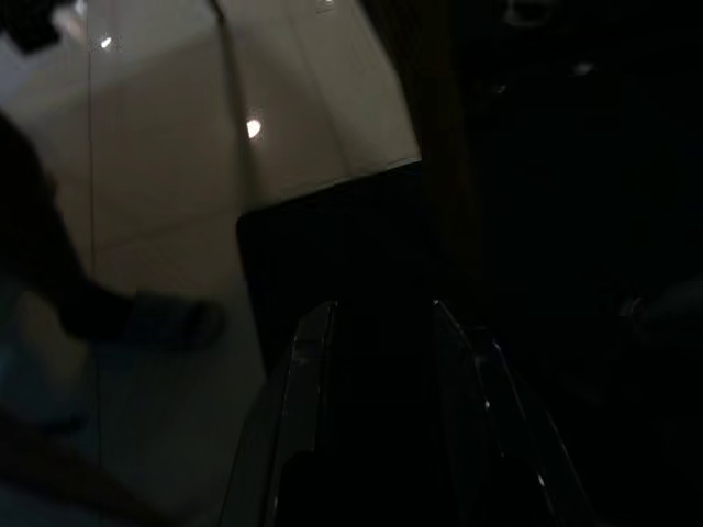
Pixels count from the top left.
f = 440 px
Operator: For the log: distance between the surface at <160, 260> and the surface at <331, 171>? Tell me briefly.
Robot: It's about 43.2 centimetres.
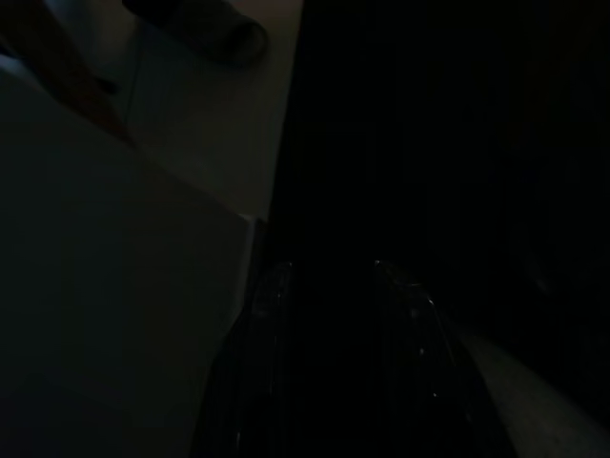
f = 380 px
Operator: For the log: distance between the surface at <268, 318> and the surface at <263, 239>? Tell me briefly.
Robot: It's about 61.6 centimetres.
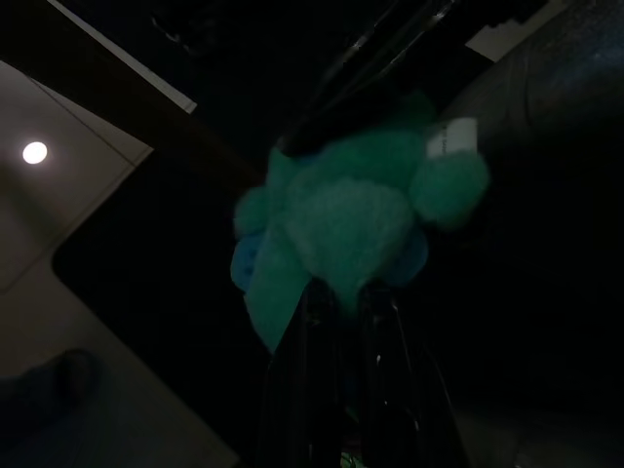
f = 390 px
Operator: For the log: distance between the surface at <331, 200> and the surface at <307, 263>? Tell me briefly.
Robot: It's about 2.0 centimetres.
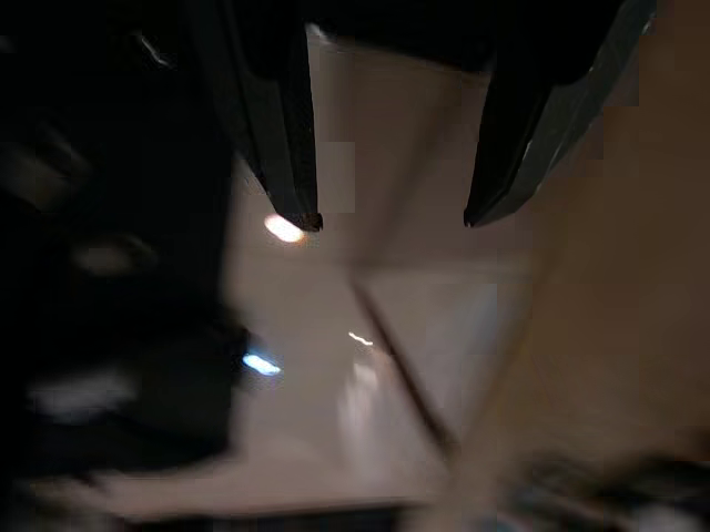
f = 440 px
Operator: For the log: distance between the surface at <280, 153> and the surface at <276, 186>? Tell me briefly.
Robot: It's about 1.3 centimetres.
